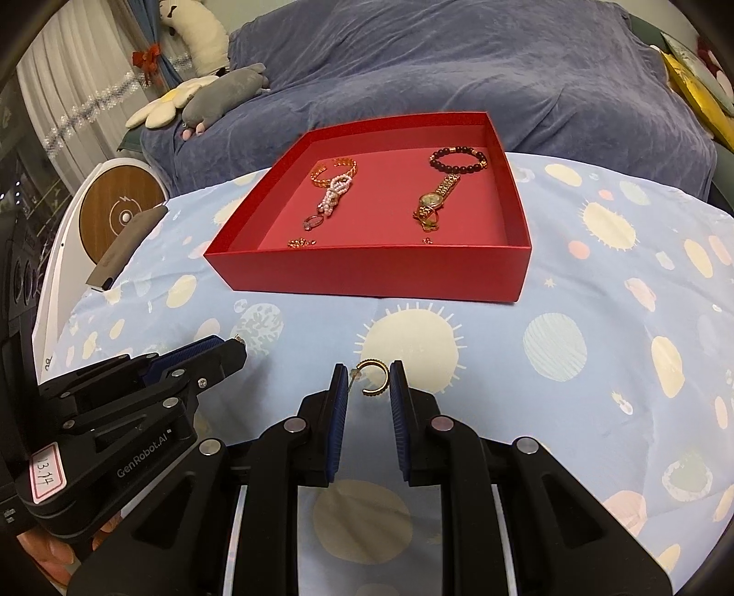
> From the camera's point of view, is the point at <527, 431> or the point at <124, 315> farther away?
My answer is the point at <124, 315>.
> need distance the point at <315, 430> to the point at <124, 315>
About 371 millimeters, straight-line.
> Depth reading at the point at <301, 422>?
Depth: 80 millimeters.
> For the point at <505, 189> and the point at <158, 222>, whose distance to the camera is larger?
Farther: the point at <158, 222>
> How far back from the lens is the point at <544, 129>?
Close to 520 millimeters.
